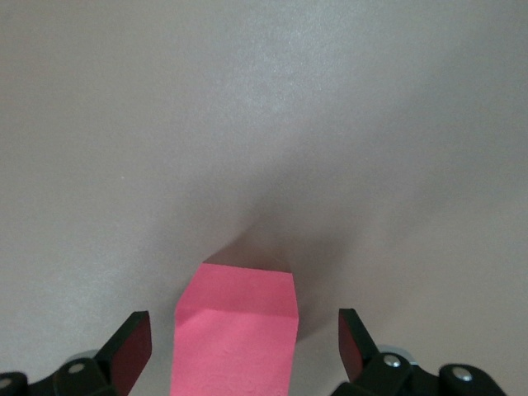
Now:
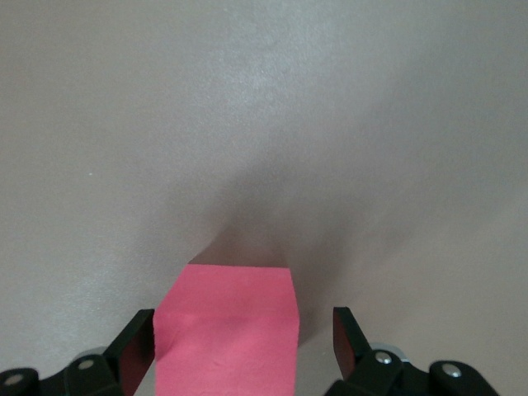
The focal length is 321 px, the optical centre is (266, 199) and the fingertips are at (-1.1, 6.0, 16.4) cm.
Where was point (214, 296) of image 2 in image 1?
[227, 294]
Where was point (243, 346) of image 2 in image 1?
[248, 338]
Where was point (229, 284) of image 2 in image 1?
[239, 284]
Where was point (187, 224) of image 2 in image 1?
[204, 227]
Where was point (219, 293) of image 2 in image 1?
[231, 291]
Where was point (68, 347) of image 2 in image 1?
[91, 328]
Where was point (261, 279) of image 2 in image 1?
[268, 280]
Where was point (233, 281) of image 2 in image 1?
[242, 281]
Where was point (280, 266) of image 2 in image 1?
[285, 270]
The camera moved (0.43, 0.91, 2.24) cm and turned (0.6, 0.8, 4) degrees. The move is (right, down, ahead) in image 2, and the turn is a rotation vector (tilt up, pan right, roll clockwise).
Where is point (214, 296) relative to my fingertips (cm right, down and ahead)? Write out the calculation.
In image 1: (227, 294)
Lens distortion: small, but the point shifts too little to triangulate reliably
Depth by eye ≈ 14.5 cm
Right of the camera = (x - centre x) · depth / focal length = (214 - 266) · 14.5 / 321 = -2.3 cm
Down from the camera = (y - centre y) · depth / focal length = (296 - 199) · 14.5 / 321 = 4.4 cm
Offset = (right, down, depth) - fingertips = (-2.3, 4.4, 14.5) - (-1.1, 6.0, 16.4) = (-1.2, -1.6, -1.9) cm
Between the fingers? maybe
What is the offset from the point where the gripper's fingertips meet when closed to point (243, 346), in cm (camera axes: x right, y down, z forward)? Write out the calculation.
In image 1: (248, 338)
Lens distortion: small, but the point shifts too little to triangulate reliably
Depth by eye ≈ 13.0 cm
Right of the camera = (x - centre x) · depth / focal length = (243 - 266) · 13.0 / 321 = -0.9 cm
Down from the camera = (y - centre y) · depth / focal length = (346 - 199) · 13.0 / 321 = 6.0 cm
Offset = (right, down, depth) - fingertips = (-0.9, 6.0, 13.0) - (-1.1, 6.0, 16.4) = (0.2, 0.0, -3.4) cm
Between the fingers? maybe
